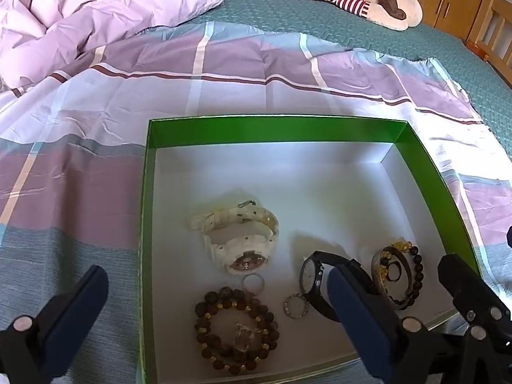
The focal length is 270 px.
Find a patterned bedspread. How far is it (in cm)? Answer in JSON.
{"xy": [30, 197], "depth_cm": 26.0}
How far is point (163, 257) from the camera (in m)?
0.232
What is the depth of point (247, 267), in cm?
21.6
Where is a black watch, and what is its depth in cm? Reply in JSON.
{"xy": [311, 271], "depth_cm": 20.5}
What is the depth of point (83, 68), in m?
0.378
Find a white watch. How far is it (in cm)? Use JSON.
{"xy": [242, 255], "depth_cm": 19.9}
